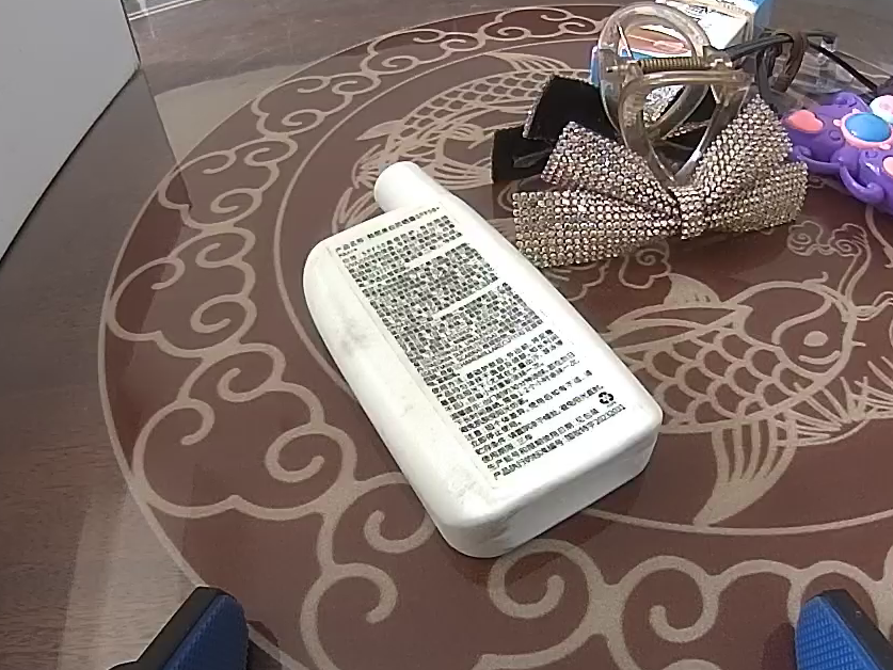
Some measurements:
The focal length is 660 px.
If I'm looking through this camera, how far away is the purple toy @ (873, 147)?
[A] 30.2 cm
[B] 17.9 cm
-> [B] 17.9 cm
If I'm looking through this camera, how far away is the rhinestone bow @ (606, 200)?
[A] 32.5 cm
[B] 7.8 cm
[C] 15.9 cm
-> [C] 15.9 cm
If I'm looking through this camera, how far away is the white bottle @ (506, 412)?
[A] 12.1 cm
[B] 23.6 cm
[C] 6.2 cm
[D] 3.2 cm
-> [A] 12.1 cm
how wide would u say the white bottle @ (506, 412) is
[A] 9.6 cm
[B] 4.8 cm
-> [B] 4.8 cm
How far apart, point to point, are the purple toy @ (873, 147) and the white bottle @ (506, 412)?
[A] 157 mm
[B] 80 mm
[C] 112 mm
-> [A] 157 mm
